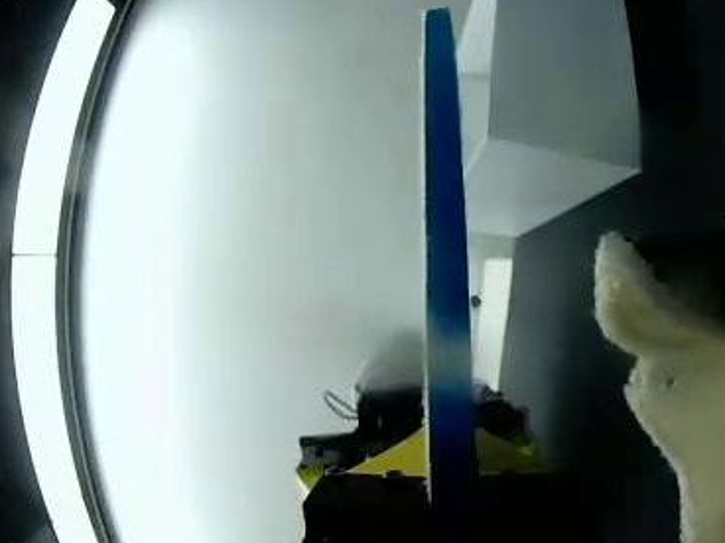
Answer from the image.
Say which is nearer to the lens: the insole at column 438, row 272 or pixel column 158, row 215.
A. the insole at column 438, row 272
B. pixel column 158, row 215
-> A. the insole at column 438, row 272
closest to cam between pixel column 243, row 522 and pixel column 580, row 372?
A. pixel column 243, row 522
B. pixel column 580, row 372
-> B. pixel column 580, row 372
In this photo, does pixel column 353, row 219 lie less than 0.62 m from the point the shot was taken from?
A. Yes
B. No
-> B. No
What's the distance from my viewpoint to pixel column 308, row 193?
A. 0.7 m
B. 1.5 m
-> B. 1.5 m
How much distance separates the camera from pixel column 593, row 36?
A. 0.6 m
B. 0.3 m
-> B. 0.3 m
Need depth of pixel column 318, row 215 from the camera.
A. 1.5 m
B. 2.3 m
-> A. 1.5 m
